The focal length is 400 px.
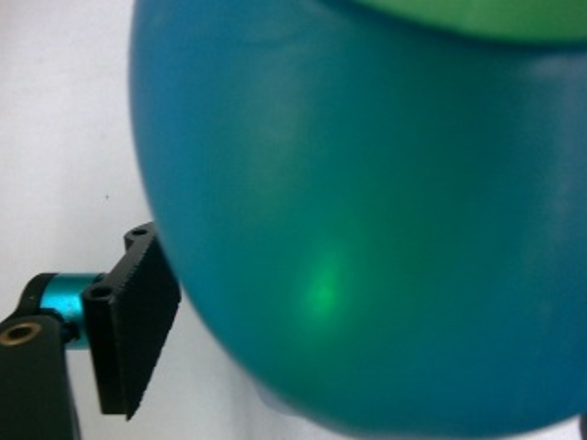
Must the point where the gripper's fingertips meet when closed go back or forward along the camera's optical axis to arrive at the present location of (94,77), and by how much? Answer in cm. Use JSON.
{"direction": "forward", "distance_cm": 12.0}

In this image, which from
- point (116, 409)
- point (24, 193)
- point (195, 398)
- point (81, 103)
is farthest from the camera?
point (81, 103)

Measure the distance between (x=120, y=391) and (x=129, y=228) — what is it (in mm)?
140

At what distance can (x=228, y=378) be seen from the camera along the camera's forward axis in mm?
176

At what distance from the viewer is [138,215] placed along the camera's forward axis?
0.200 metres

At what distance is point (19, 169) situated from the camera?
205 millimetres

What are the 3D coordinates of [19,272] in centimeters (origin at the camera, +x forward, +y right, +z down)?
(18.4, -13.4, 2.6)

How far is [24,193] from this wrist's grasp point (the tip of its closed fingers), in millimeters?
168

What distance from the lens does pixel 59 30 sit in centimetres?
24.6

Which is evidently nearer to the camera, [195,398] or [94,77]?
[195,398]

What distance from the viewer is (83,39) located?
244mm

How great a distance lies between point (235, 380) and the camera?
17.6 cm

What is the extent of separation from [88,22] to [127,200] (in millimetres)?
136

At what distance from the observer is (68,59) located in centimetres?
23.7

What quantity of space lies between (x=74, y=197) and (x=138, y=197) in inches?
1.34

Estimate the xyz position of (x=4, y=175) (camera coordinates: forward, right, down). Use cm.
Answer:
(20.3, -15.6, -2.4)

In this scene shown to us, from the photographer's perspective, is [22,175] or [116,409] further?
[22,175]

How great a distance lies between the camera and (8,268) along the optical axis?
0.604ft

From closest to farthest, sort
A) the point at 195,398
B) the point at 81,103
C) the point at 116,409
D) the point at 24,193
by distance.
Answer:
the point at 116,409
the point at 195,398
the point at 24,193
the point at 81,103

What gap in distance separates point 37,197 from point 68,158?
1.04 inches

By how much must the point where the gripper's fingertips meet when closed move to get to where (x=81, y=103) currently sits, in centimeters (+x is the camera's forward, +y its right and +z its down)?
(11.2, -12.5, -7.5)

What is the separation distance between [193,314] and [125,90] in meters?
0.141

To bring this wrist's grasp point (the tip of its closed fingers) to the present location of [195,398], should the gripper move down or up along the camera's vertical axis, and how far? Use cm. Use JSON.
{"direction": "down", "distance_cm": 7.2}

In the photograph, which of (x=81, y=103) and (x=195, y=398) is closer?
(x=195, y=398)

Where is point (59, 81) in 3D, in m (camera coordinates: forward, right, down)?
(0.230, -0.142, -0.084)

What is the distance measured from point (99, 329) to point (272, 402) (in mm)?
124

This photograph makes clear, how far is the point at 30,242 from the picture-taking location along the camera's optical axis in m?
0.190
